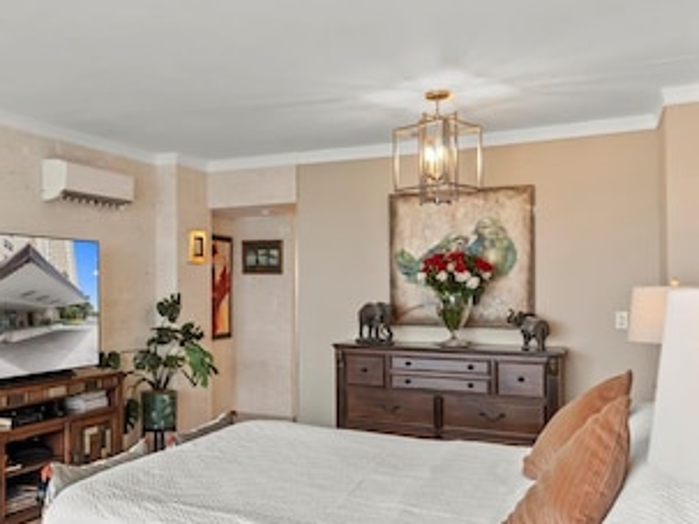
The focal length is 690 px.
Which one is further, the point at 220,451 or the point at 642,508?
the point at 220,451

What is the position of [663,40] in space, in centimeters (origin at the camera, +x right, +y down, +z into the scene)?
(132, -96, 339)

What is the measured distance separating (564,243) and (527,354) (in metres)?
0.86

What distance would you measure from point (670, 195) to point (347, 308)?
7.36 feet

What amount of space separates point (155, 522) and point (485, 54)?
101 inches

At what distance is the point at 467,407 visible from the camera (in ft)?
15.3

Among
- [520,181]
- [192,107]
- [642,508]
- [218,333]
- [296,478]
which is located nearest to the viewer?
[642,508]

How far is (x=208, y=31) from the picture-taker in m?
2.94

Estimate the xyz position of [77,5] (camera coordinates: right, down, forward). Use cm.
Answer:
(-106, -99, 258)

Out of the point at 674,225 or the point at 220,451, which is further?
the point at 674,225

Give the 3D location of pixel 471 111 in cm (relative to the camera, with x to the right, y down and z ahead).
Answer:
(70, -91, 449)

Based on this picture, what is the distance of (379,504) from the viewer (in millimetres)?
2311

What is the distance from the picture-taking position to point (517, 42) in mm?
3311

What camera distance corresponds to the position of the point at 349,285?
17.9 feet

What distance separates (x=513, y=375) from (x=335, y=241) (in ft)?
5.48

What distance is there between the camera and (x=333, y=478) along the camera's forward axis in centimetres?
258

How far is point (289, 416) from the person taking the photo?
7061mm

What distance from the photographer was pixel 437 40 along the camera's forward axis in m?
3.22

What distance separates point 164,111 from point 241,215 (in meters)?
2.44

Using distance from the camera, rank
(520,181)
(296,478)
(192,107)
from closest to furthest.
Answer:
(296,478) → (192,107) → (520,181)

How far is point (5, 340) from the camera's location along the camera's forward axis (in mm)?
3783

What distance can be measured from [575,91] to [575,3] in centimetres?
129

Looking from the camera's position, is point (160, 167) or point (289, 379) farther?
point (289, 379)
